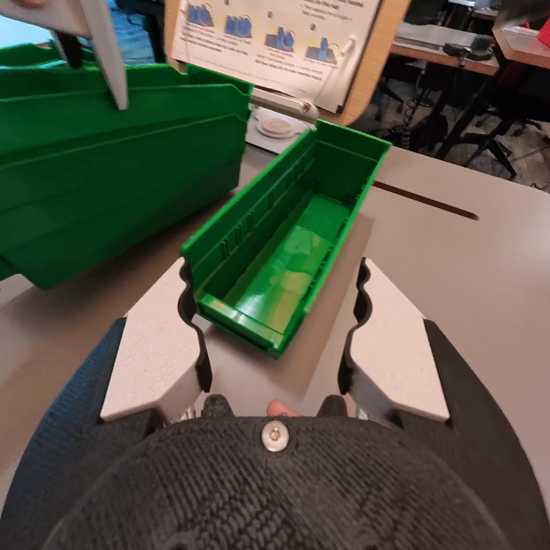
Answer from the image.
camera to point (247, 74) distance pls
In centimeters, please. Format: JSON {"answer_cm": 34.3}
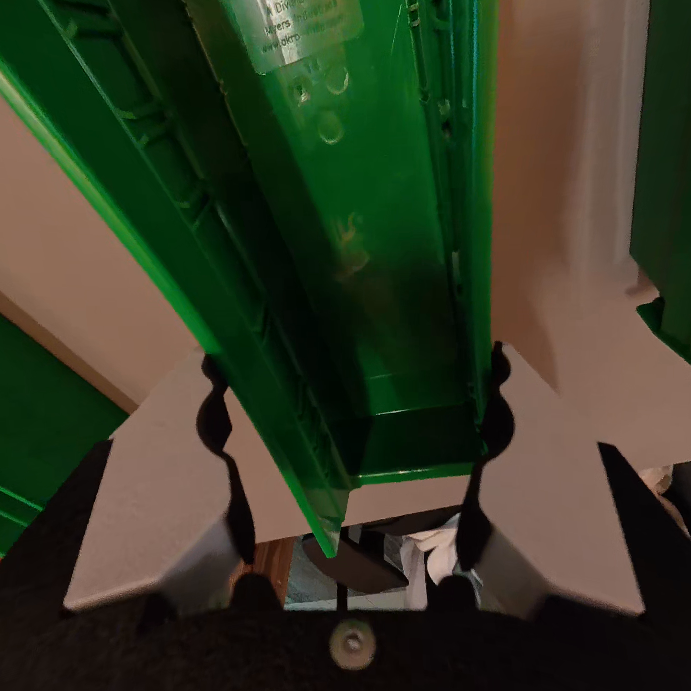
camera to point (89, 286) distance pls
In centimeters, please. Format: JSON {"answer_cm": 26.1}
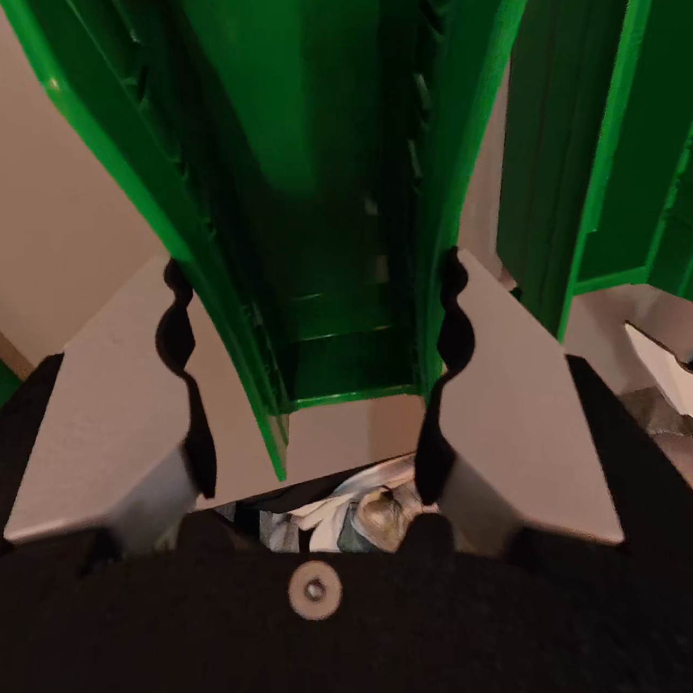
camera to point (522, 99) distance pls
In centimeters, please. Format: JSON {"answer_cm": 24.2}
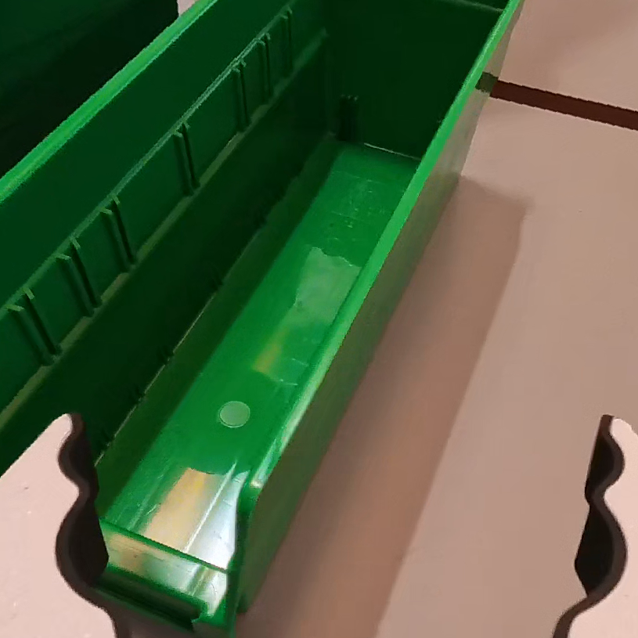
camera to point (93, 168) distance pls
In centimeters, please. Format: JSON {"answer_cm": 21.2}
